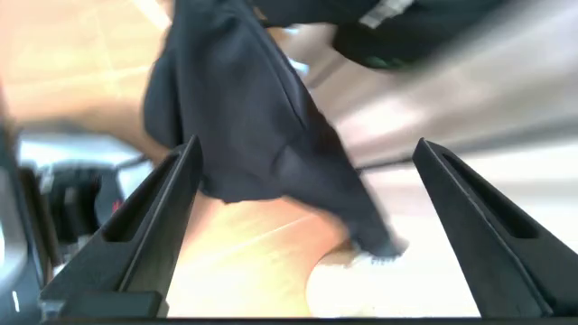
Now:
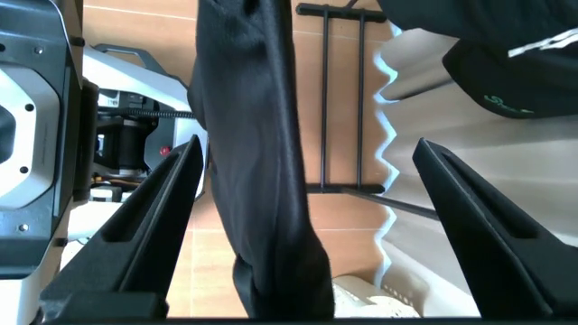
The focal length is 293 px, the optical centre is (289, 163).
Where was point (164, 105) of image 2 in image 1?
[102, 163]
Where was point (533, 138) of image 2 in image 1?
[416, 82]
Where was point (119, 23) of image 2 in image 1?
[26, 101]
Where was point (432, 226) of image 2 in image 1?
[379, 182]
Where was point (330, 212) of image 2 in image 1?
[293, 205]
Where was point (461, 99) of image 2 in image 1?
[358, 70]
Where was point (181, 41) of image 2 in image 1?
[99, 99]
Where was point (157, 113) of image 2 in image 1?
[97, 174]
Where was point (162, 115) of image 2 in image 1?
[102, 173]
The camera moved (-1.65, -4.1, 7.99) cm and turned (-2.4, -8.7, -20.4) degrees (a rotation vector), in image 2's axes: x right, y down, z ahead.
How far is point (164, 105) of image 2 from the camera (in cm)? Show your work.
Same point in image 1: (102, 163)
Lens distortion: small
Without the rotation = (102, 163) rotated by (2.4, 8.7, 20.4) degrees = (171, 98)
Disparity in x = 171 - 164 = 7 px, too small to triangulate
Depth: about 90.0 cm
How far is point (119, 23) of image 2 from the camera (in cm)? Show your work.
Same point in image 1: (26, 101)
Lens distortion: too large to triangulate
Depth: about 100.9 cm
